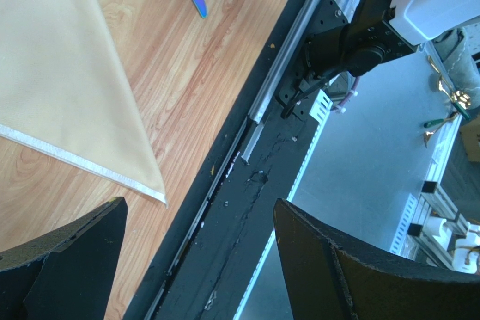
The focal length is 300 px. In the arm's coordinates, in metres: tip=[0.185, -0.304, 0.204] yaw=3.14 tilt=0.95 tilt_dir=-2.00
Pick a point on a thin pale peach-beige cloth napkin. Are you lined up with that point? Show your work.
Thin pale peach-beige cloth napkin: pixel (13, 67)
Spot straight below the gripper: (108, 179)
Gap right in the image ≈ -0.085 m
Gap up in the image ≈ 0.104 m
Image right, in the arm's axes = (cos(yaw), sin(yaw)) = (cos(3.14), sin(3.14)) = (-1.000, 0.002)
Image up, in the arm's axes = (-sin(yaw), cos(yaw)) = (-0.002, -1.000)
Move = gap right * image right + gap up * image up = -0.085 * (-1.000, 0.002) + 0.104 * (-0.002, -1.000) = (0.085, -0.104) m
Target = tip + move = (0.185, -0.304) + (0.085, -0.104) = (0.270, -0.408) m
Distance to move = sqrt(0.085^2 + (-0.104)^2) = 0.134 m
Lined up (within 0.02 m)? 0.134 >= 0.02, so no
